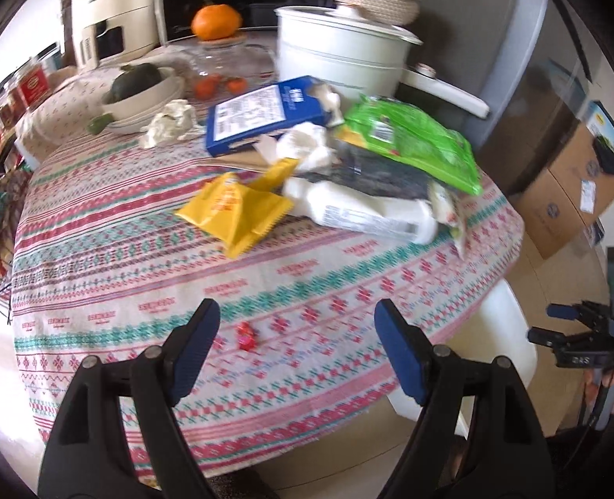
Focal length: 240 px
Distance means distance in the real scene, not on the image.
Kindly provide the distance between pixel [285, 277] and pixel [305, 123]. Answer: 7.1 inches.
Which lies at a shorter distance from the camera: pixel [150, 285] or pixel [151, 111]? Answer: Pixel [150, 285].
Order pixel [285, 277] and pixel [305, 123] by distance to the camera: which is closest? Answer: Pixel [285, 277].
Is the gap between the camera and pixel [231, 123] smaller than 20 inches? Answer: Yes.
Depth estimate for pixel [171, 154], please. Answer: 11.2 inches.
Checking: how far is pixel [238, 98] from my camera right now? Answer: 11.2 inches.
